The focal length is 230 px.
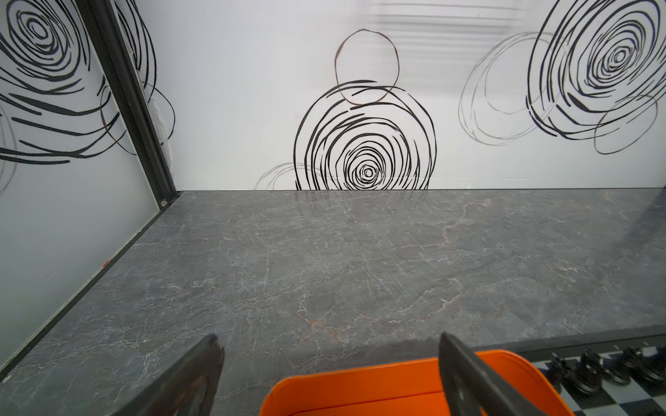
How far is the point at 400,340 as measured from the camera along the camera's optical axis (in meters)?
0.228

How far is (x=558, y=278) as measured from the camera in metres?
0.300

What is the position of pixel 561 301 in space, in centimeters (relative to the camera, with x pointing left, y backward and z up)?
(-26.8, -27.0, -9.8)

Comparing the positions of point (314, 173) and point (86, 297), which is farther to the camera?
point (314, 173)

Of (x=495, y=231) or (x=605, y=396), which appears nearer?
(x=605, y=396)

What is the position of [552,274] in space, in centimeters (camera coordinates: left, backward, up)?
(-29.2, -30.5, -7.7)

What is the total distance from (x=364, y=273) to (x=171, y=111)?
456mm

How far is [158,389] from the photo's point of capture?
0.213 feet

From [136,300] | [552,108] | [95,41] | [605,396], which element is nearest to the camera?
[605,396]

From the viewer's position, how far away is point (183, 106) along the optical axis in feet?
1.459

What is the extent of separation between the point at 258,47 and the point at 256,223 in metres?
0.288

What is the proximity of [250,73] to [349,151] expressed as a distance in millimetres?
232

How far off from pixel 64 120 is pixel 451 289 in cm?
54.3

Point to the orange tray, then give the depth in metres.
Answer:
(359, 389), 0.164 metres

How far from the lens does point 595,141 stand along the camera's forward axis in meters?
0.510

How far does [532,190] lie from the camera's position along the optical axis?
1.650 ft

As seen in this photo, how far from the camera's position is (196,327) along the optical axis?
235 mm

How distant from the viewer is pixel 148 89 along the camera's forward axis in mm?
430
